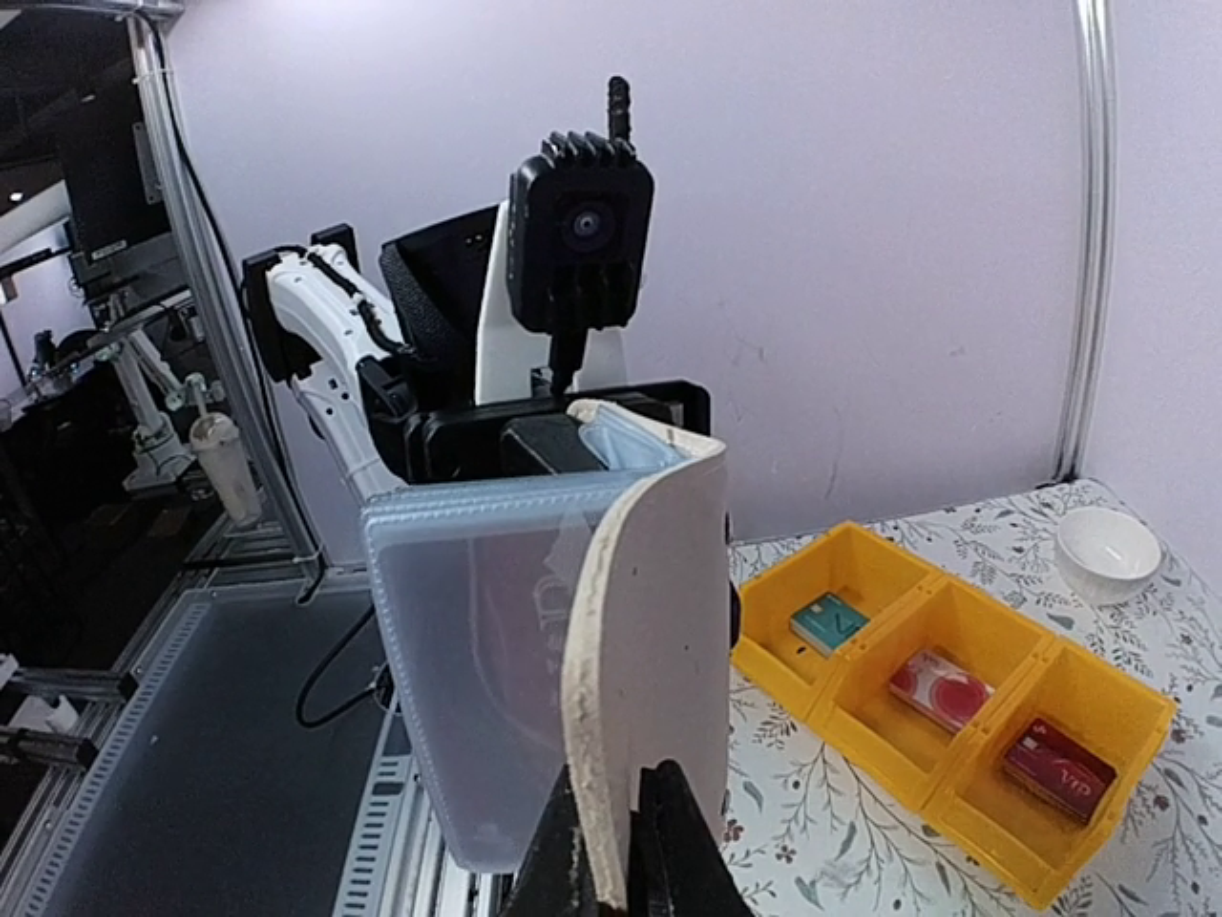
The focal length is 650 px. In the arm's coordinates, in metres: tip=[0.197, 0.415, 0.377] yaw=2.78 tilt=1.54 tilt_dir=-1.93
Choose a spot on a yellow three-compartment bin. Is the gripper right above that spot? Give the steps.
Yellow three-compartment bin: at (881, 765)
Going straight down, the gripper lands at: (622, 787)
Error right in the picture ≈ 0.149 m
Error up in the picture ≈ 0.203 m
Picture right, in the arm's axes = (cos(yaw), sin(yaw)) = (cos(2.78), sin(2.78)) = (-0.935, 0.354)
Picture up, in the arm's axes = (-sin(yaw), cos(yaw)) = (-0.354, -0.935)
Move = error right × picture right + error up × picture up = 0.149 × (-0.935, 0.354) + 0.203 × (-0.354, -0.935) = (-0.211, -0.137) m
Target = tip + move = (0.197, 0.415) + (-0.211, -0.137) = (-0.014, 0.278) m
Distance to move = √((-0.211)² + (-0.137)²) = 0.252 m
Lined up (within 0.02 m)? 0.252 ≥ 0.02, so no
